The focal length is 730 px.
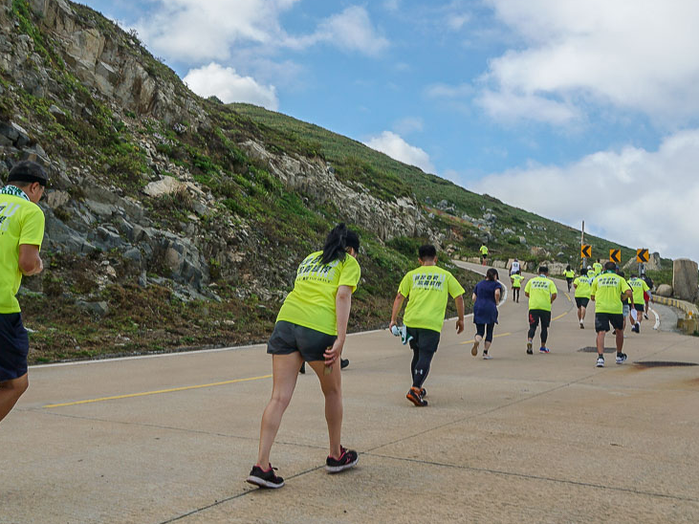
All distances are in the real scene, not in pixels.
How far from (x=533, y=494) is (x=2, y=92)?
63.2ft

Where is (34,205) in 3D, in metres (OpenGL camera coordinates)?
(-2.06, 0.37, -4.77)

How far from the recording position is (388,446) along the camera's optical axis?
20.7 ft

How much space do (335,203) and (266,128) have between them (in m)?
8.75

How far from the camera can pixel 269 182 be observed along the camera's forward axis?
3165 centimetres

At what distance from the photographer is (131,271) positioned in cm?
1824

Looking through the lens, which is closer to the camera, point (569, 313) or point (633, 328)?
point (633, 328)

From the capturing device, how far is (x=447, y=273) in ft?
32.2

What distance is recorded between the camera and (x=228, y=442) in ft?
20.7

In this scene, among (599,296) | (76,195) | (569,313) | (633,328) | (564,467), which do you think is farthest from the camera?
(569,313)

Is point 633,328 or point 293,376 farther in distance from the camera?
point 633,328

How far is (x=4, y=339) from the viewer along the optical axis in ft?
14.8

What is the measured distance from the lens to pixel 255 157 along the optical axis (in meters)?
33.6

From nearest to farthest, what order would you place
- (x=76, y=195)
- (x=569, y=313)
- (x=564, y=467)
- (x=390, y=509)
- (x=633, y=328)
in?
(x=390, y=509) < (x=564, y=467) < (x=76, y=195) < (x=633, y=328) < (x=569, y=313)

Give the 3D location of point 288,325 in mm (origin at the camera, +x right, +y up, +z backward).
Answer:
(-430, -445, -5113)

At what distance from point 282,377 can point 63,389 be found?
5.60 meters

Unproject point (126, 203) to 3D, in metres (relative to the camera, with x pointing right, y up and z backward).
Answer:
(-6.26, 1.66, -20.40)

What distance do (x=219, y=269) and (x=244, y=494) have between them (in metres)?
17.3

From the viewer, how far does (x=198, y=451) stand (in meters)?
5.89

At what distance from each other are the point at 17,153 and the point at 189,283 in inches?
211

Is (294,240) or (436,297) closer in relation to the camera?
(436,297)

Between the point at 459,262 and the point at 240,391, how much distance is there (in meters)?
45.8

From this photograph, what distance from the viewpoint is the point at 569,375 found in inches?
474
